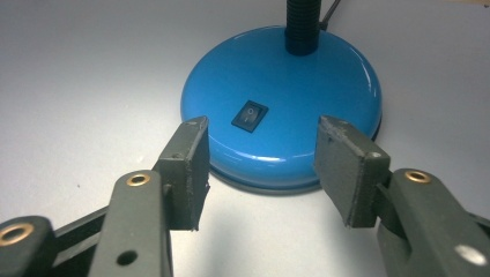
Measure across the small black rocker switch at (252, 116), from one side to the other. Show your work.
True span ~ 1.4 cm
Edge pixels: (241, 109), (259, 122)
Span in pixels = sqrt((259 - 241)**2 + (122 - 109)**2) = 22 px
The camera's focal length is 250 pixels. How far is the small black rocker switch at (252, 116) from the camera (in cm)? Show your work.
Depth = focal length * true span / span in pixels = 250 * 1.4 / 22 = 15.9 cm
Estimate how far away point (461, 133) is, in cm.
16.1
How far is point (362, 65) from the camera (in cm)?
17.1
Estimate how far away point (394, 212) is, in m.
0.07
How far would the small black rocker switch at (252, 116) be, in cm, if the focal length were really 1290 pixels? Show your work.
Depth = focal length * true span / span in pixels = 1290 * 1.4 / 22 = 82.1 cm
